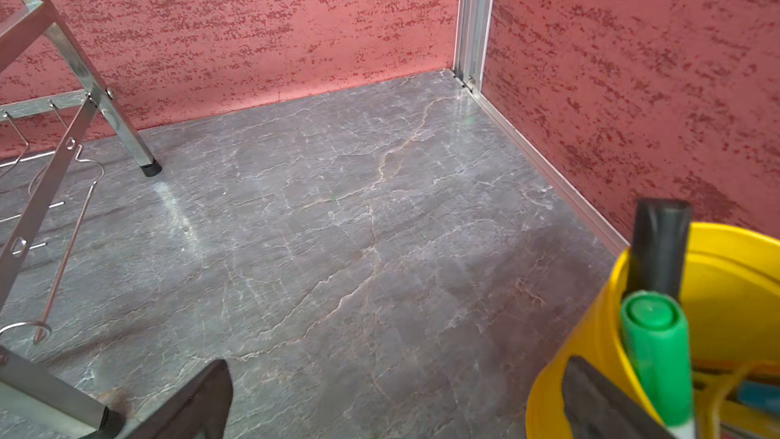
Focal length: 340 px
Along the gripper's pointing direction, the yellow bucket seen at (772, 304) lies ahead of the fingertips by 0.031 metres.
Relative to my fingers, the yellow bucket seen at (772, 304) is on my right.
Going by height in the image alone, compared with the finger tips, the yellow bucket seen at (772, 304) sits higher.
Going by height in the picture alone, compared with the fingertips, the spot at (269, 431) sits lower.
